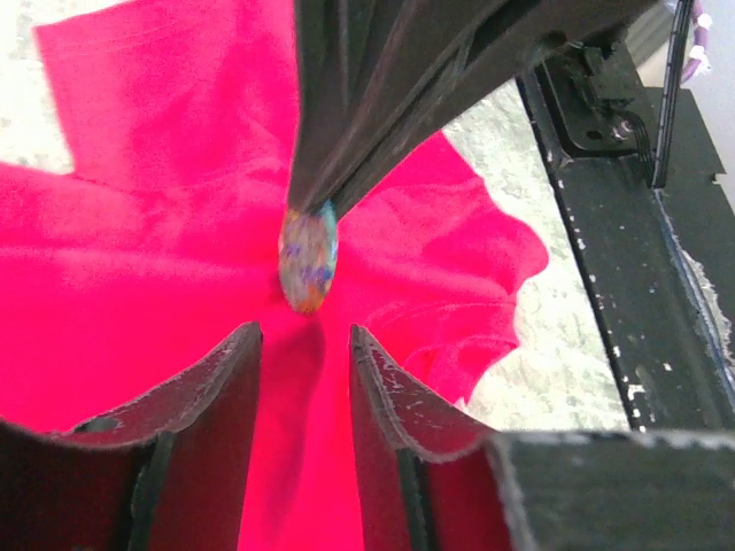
Q: how much further forward from the gripper tips to the garment @ (40, 287)
Use mm.
A: About 42 mm.
Q: Which way is the garment @ (40, 287) from the fingertips, left or right, and how far? Use mm.
A: Should be 110 mm left.
